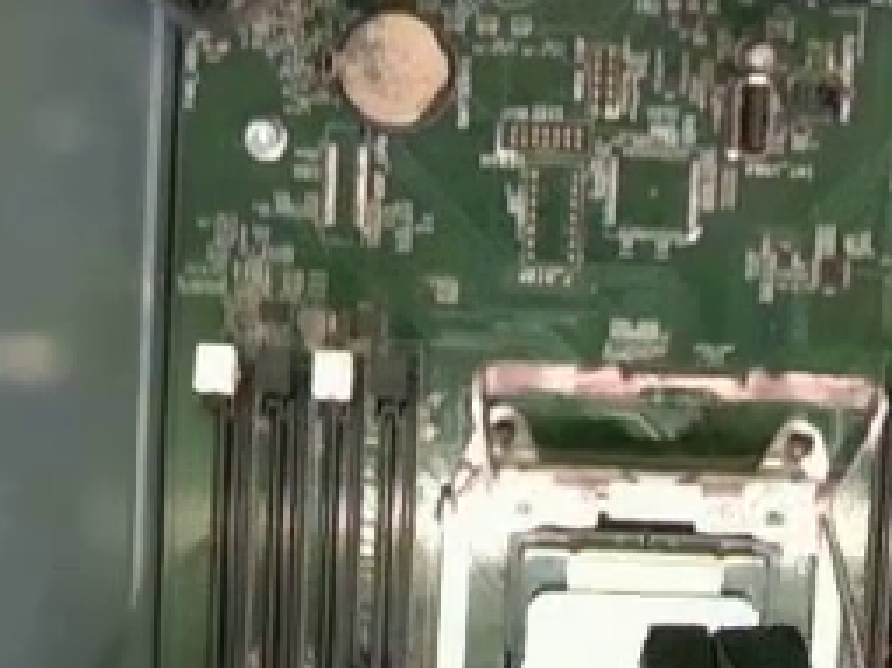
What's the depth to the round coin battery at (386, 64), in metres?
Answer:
~0.255 metres.
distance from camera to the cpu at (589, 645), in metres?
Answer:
~0.258 metres.
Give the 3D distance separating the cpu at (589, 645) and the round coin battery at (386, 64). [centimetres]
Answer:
~11.4 centimetres.
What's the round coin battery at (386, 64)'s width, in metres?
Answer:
~0.021 metres.
